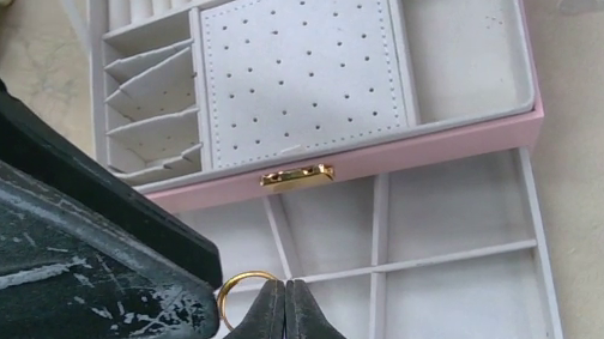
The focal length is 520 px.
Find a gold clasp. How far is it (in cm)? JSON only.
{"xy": [296, 179], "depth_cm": 25.5}
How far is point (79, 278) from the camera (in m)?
0.115
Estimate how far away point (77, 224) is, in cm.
11.0
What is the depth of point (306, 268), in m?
0.315
